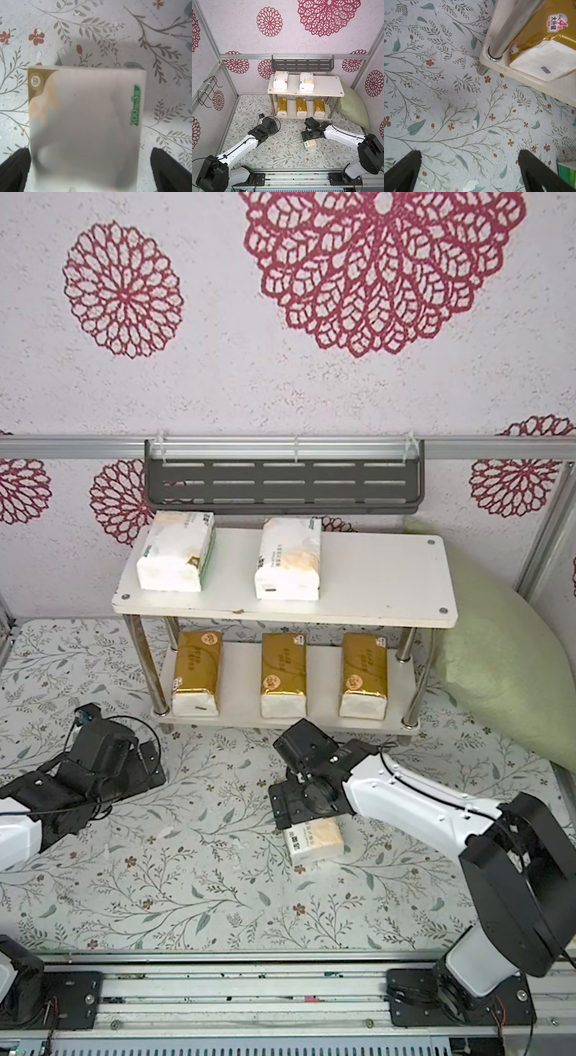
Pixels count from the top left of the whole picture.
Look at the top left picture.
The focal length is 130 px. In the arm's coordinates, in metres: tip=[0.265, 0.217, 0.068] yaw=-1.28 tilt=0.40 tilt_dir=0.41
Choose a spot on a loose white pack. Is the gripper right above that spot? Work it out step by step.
Loose white pack: pixel (87, 109)
Going straight down, the gripper lands at: (90, 157)
Error right in the image ≈ -0.003 m
Error up in the image ≈ 0.033 m
Image right, in the arm's axes = (cos(yaw), sin(yaw)) = (cos(-1.28), sin(-1.28)) = (0.287, -0.958)
Image up, in the arm's axes = (-sin(yaw), cos(yaw)) = (0.958, 0.287)
Move = error right × image right + error up × image up = -0.003 × (0.287, -0.958) + 0.033 × (0.958, 0.287) = (0.031, 0.012) m
New position = tip + move = (0.265, 0.217) + (0.031, 0.012) = (0.296, 0.229) m
Length of the move = √(0.031² + 0.012²) = 0.033 m
Lined up (within 0.02 m)? 0.033 ≥ 0.02, so no
